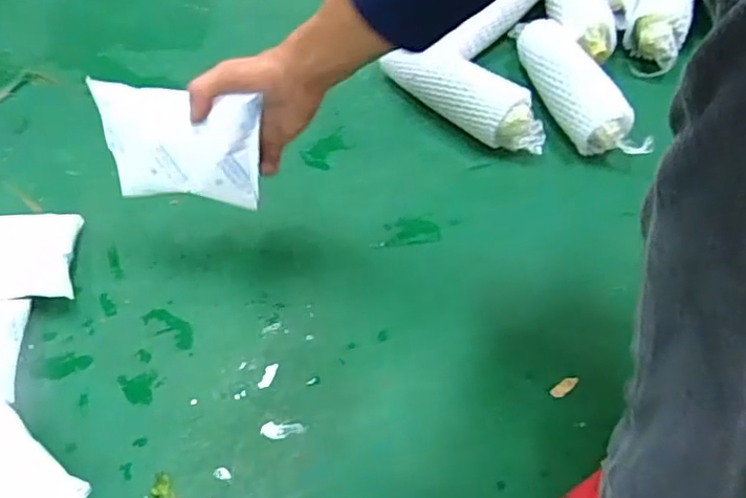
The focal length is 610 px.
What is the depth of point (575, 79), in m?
0.750
